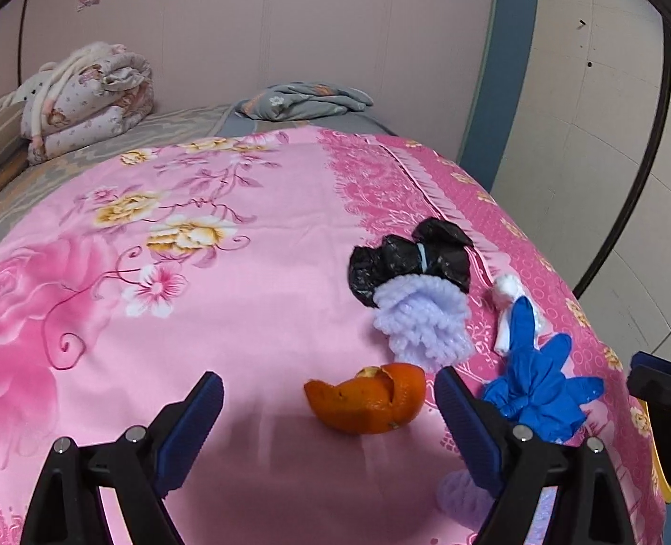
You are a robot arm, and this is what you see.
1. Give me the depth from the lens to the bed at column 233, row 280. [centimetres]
I'd estimate 23.4cm.
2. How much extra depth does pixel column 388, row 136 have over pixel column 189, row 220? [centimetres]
Close to 45.0cm.
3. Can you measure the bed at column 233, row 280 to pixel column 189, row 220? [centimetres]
I get 12.2cm.
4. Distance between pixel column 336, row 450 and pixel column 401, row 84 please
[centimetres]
Straight line: 168.7cm.
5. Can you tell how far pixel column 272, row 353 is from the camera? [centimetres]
Roughly 19.0cm.
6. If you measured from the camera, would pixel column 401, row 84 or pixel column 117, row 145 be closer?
I'd say pixel column 117, row 145.
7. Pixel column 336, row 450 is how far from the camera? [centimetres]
Looks like 14.2cm.
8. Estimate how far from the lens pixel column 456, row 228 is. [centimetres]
Close to 25.7cm.
